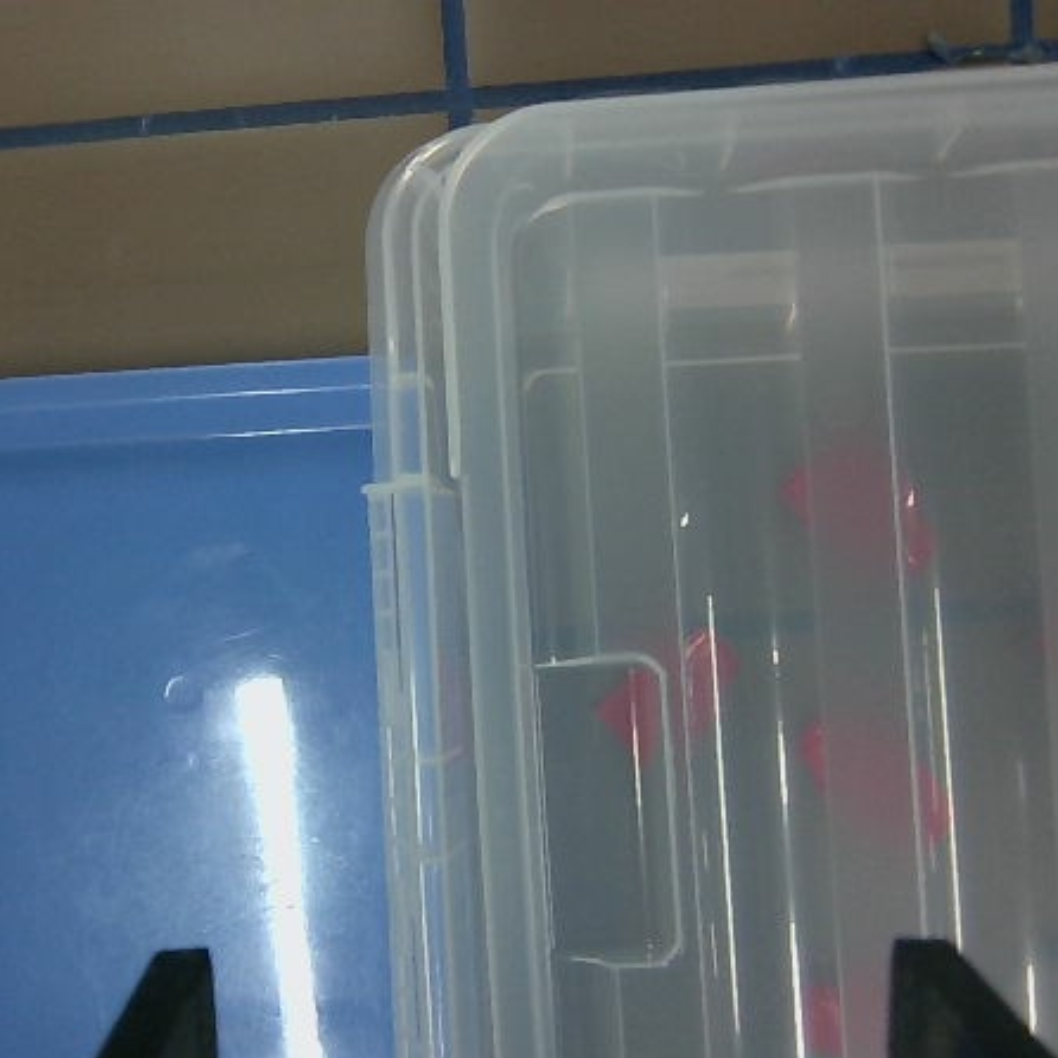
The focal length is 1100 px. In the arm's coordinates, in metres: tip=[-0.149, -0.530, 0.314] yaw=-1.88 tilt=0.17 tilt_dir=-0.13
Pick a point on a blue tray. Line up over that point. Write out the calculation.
Blue tray: pixel (112, 622)
Going straight down, the gripper lands at: (519, 746)
Offset right in the image ≈ -0.177 m
Offset up in the image ≈ 0.058 m
Image right, in the arm's axes = (cos(yaw), sin(yaw)) = (cos(-1.88), sin(-1.88)) = (-0.304, -0.953)
Image up, in the arm's axes = (-sin(yaw), cos(yaw)) = (0.953, -0.304)
Move = offset right × image right + offset up × image up = -0.177 × (-0.304, -0.953) + 0.058 × (0.953, -0.304) = (0.109, 0.151) m
Target = tip + move = (-0.149, -0.530) + (0.109, 0.151) = (-0.040, -0.379) m
Distance to move = √(0.109² + 0.151²) = 0.186 m
Lined up already (within 0.02 m)? 0.186 ≥ 0.02, so no
